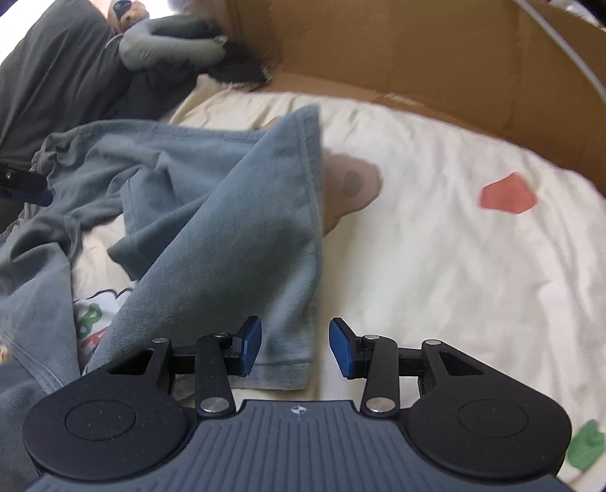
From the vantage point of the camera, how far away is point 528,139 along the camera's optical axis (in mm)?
271

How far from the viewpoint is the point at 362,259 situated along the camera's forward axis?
22.5 cm

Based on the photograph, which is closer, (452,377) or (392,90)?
(452,377)

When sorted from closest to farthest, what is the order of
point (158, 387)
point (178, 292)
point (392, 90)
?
point (158, 387) < point (178, 292) < point (392, 90)

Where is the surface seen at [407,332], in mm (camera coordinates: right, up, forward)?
(74, -52, 182)

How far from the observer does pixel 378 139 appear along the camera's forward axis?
1.042 ft

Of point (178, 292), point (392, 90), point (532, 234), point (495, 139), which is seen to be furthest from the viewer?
point (392, 90)

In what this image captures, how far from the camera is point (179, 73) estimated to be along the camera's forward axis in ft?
1.421

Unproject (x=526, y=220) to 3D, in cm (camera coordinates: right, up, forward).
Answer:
(21.9, 3.5, 20.8)

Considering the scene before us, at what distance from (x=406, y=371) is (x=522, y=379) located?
0.139 m

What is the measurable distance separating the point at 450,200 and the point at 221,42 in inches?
26.23

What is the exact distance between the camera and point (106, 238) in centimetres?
31.0

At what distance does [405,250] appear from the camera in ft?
0.727

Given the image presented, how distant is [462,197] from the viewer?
24.3cm

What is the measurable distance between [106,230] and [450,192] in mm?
422

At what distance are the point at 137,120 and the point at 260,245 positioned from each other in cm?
41.4

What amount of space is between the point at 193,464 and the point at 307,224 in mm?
161

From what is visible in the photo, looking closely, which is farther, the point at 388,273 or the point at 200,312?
the point at 388,273

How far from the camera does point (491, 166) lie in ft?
0.851

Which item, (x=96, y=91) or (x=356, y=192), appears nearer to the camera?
(x=356, y=192)

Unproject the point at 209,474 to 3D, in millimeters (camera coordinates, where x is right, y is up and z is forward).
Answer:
(-17, -40, 38)

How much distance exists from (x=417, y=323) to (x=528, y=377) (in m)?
0.098

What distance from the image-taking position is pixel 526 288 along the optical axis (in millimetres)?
175
